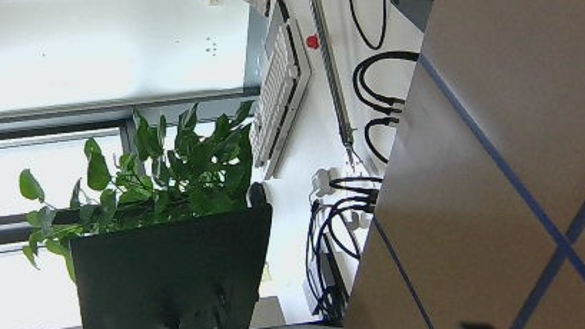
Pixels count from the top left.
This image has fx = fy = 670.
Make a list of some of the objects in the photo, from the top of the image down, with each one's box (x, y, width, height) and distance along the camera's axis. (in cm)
white keyboard: [250, 19, 60, 160], 122.9 cm
black cable: [352, 50, 67, 63], 84.5 cm

